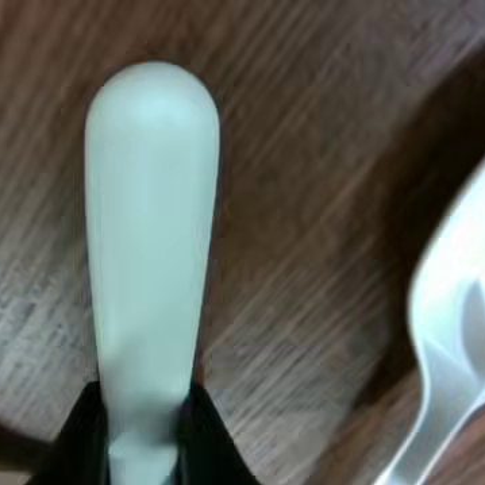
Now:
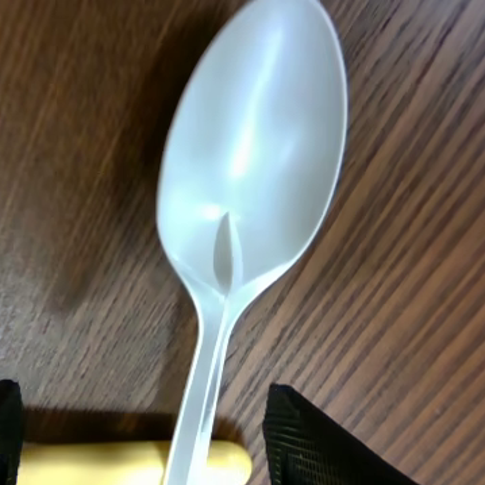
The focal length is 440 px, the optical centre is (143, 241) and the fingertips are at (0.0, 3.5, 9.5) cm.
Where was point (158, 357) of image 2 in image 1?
[327, 434]
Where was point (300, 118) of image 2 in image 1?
out of view
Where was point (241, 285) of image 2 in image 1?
out of view
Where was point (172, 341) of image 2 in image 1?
[350, 418]
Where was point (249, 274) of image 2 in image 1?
out of view
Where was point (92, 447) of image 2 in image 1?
out of view
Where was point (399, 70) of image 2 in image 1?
out of view
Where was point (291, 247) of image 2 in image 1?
out of view
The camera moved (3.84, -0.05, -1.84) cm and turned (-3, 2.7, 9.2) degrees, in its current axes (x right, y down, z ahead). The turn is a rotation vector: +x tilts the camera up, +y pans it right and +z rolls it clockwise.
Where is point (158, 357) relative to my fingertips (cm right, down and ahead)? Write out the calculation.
Match in image 1: (327, 434)
Lens distortion: small
With the camera's turn undone = (327, 434) rotated by (3, -2.7, -9.2) degrees = (325, 375)
Parallax in x = 325 - 158 = 167 px
Pixels from centre = 325 - 143 = 182 px
Depth = (focal length * move right - pixels from centre * move ahead) / parallax = (440 * 3.84 - 182 * (-1.84)) / 167 = (1689.6 - (-334.88)) / 167 = 2024.48 / 167 = 12.1 cm
Right of the camera = (x - centre x) * depth / focal length = (158 - 143) * 12.1 / 440 = 0.4 cm
Down from the camera = (y - centre y) * depth / focal length = (357 - 241) * 12.1 / 440 = 3.2 cm
Offset = (right, down, depth) - fingertips = (0.4, 3.2, 12.1) - (0.0, 3.5, 9.5) = (0.4, -0.3, 2.6) cm
Between the fingers? no
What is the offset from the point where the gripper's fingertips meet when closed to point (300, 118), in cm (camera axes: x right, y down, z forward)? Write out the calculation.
Match in image 1: out of view, so can't triangulate
Estimated depth ~ 8.7 cm
Right of the camera = (x - centre x) * depth / focal length = (300 - 143) * 8.7 / 440 = 3.1 cm
Down from the camera = (y - centre y) * depth / focal length = (118 - 241) * 8.7 / 440 = -2.4 cm
Offset = (right, down, depth) - fingertips = (3.1, -2.4, 8.7) - (0.0, 3.5, 9.5) = (3.1, -5.9, -0.8) cm
Between the fingers? no
